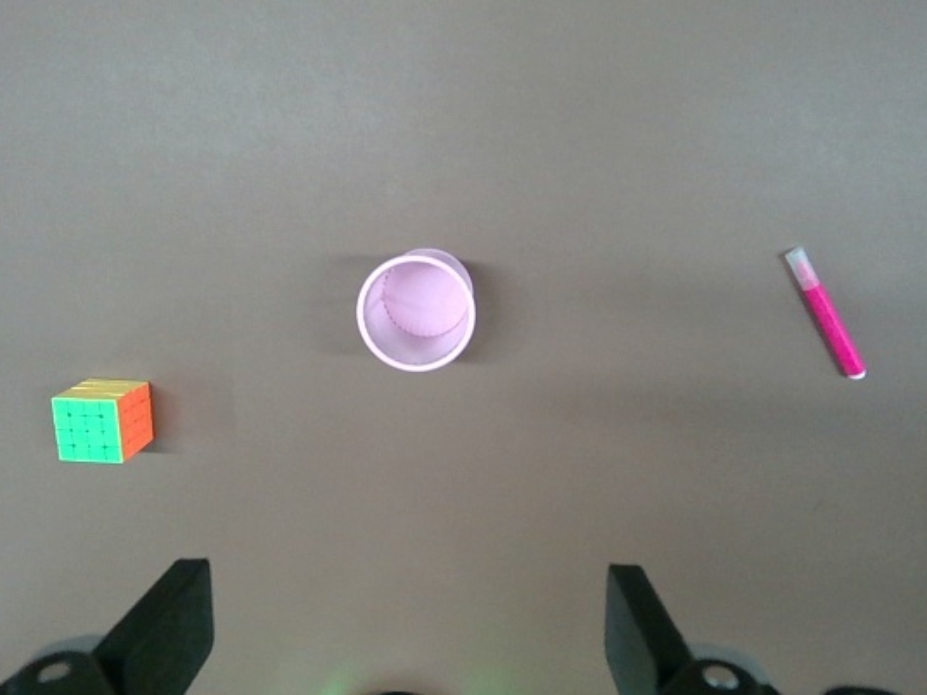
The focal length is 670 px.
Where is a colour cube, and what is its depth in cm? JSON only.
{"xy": [102, 415], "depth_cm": 58.6}
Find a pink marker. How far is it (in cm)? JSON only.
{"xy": [848, 355], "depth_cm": 58.6}
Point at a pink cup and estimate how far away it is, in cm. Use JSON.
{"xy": [417, 310], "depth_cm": 60.2}
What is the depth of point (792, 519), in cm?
63.7
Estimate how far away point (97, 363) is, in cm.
63.7
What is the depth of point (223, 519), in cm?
67.0
